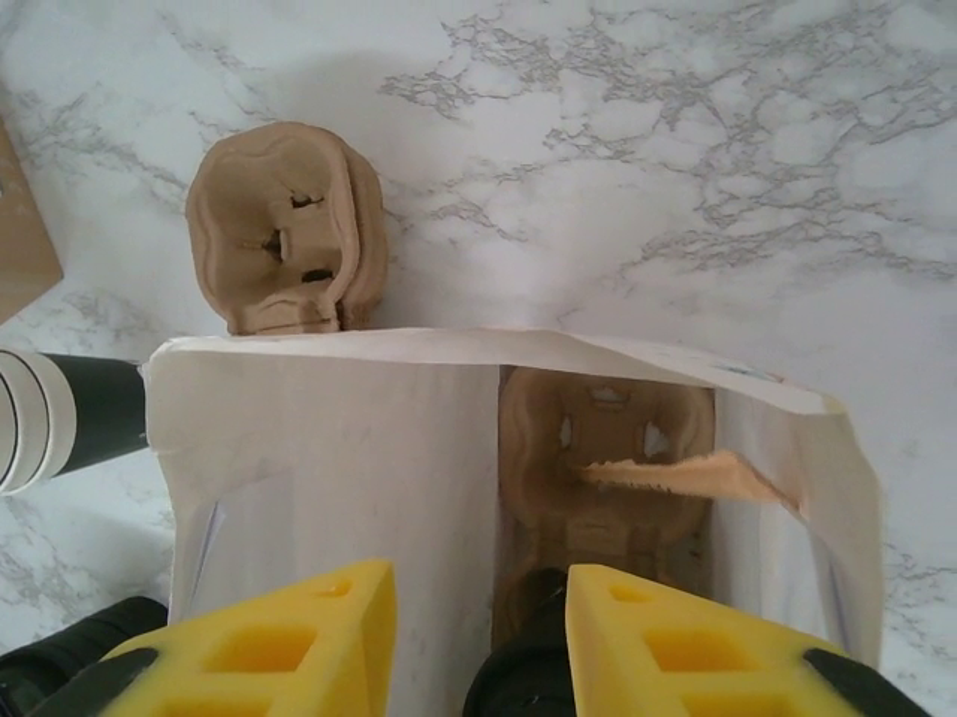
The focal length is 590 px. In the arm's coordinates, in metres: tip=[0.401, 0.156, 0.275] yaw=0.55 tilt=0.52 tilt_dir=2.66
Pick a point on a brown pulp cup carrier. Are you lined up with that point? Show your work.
Brown pulp cup carrier: pixel (606, 448)
Going straight down, the gripper lands at: (610, 431)
Error right in the image: about -0.003 m
Error up in the image: about -0.010 m
Image right, in the arm's axes = (cos(yaw), sin(yaw)) = (cos(0.55), sin(0.55)) = (0.853, 0.523)
Image up, in the arm's axes = (-sin(yaw), cos(yaw)) = (-0.523, 0.853)
Move = error right * image right + error up * image up = -0.003 * (0.853, 0.523) + (-0.010) * (-0.523, 0.853) = (0.003, -0.010) m
Target = tip + move = (0.401, 0.156) + (0.003, -0.010) = (0.404, 0.146) m
Length of the move = sqrt(0.003^2 + (-0.010)^2) = 0.010 m
Lined up (within 0.02 m)? 0.010 < 0.02, so yes
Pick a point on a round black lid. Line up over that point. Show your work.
Round black lid: pixel (527, 695)
Going straight down, the gripper lands at: (610, 431)
Error right in the image: about -0.021 m
Error up in the image: about -0.089 m
Image right, in the arm's axes = (cos(yaw), sin(yaw)) = (cos(0.55), sin(0.55)) = (0.853, 0.523)
Image up, in the arm's axes = (-sin(yaw), cos(yaw)) = (-0.523, 0.853)
Move = error right * image right + error up * image up = -0.021 * (0.853, 0.523) + (-0.089) * (-0.523, 0.853) = (0.029, -0.087) m
Target = tip + move = (0.401, 0.156) + (0.029, -0.087) = (0.430, 0.069) m
Length of the move = sqrt(0.029^2 + (-0.087)^2) = 0.092 m
Lined up to begin with (within 0.02 m)? 0.092 >= 0.02, so no
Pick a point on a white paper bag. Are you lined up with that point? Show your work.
White paper bag: pixel (329, 463)
Going straight down, the gripper lands at: (610, 431)
Error right in the image: about -0.059 m
Error up in the image: about 0.009 m, after correcting for the viewing angle (in raw pixels, the point is below the landing spot)
Image right, in the arm's axes = (cos(yaw), sin(yaw)) = (cos(0.55), sin(0.55)) = (0.853, 0.523)
Image up, in the arm's axes = (-sin(yaw), cos(yaw)) = (-0.523, 0.853)
Move = error right * image right + error up * image up = -0.059 * (0.853, 0.523) + 0.009 * (-0.523, 0.853) = (-0.055, -0.023) m
Target = tip + move = (0.401, 0.156) + (-0.055, -0.023) = (0.346, 0.133) m
Length of the move = sqrt((-0.055)^2 + (-0.023)^2) = 0.060 m
Lined up (within 0.02 m)? 0.060 >= 0.02, so no
